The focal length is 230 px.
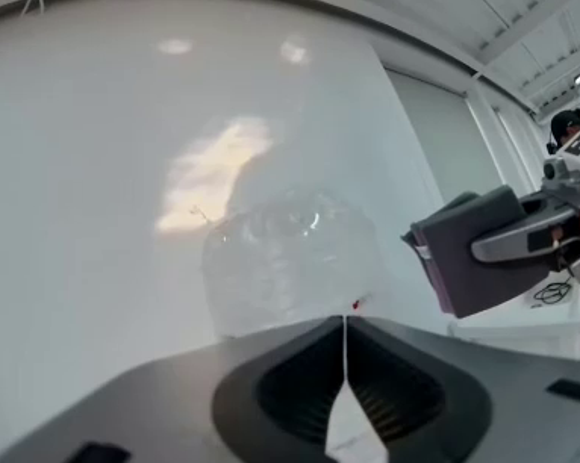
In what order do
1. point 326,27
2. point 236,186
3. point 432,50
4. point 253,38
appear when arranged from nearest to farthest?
1. point 236,186
2. point 253,38
3. point 326,27
4. point 432,50

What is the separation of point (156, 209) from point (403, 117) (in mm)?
1207

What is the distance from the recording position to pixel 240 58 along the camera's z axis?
837mm

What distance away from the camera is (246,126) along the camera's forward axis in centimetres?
77.1

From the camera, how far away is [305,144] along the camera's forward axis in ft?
2.677

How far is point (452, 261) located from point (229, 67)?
1025 millimetres

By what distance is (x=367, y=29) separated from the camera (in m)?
1.213

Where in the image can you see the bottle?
[288,259]

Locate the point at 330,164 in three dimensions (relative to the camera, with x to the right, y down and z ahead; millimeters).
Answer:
(149, -255, 825)

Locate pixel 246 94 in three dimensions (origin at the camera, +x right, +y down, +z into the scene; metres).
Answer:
(-0.189, -0.518, 0.801)

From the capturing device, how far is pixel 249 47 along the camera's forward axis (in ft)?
2.836

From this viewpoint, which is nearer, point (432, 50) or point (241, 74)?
point (241, 74)

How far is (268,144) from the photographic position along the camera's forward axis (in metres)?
0.775

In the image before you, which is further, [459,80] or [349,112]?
[459,80]

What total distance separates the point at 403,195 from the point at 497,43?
2308mm

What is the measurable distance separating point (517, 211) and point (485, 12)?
2460mm

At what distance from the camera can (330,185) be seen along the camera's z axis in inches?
31.51

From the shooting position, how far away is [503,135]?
58.85 inches
